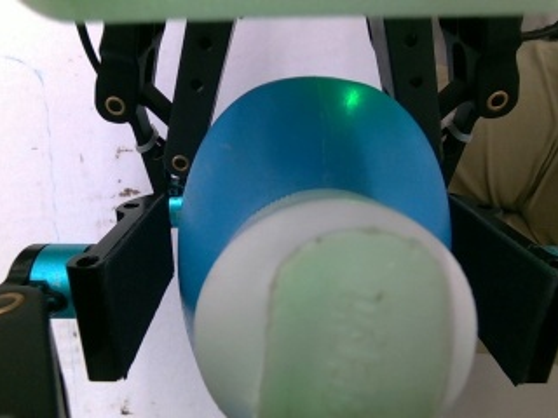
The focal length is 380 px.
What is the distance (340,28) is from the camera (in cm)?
29.6

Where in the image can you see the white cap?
(335, 305)

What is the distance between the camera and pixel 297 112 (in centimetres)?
6.1

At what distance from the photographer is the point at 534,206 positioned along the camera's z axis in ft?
1.440

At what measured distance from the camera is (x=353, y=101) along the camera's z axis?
6.1 cm

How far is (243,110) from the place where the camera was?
63 mm

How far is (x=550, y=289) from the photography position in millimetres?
67

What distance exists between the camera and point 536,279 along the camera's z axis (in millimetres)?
69

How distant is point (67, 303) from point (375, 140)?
0.065 m

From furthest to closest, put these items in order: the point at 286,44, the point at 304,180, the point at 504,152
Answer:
the point at 504,152 > the point at 286,44 > the point at 304,180

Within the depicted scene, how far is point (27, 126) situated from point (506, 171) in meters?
0.486

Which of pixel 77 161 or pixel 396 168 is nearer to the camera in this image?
pixel 396 168

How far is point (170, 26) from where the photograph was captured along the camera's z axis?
11.67 inches

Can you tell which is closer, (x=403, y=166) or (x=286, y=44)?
(x=403, y=166)

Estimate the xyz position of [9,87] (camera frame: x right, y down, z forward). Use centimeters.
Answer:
(-21.8, -9.8, 29.7)

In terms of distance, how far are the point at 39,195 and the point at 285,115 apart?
31.1cm

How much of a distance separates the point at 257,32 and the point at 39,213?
229 mm

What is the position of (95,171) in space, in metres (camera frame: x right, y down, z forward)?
(-0.149, -0.030, 0.301)
